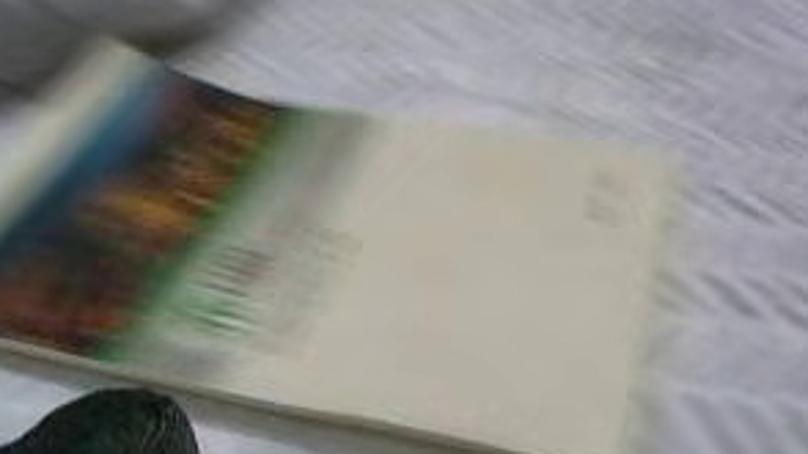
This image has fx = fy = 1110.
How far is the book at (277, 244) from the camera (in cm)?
46.4
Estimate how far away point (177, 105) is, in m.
0.537
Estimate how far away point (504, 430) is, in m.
0.390
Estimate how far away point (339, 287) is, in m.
0.438
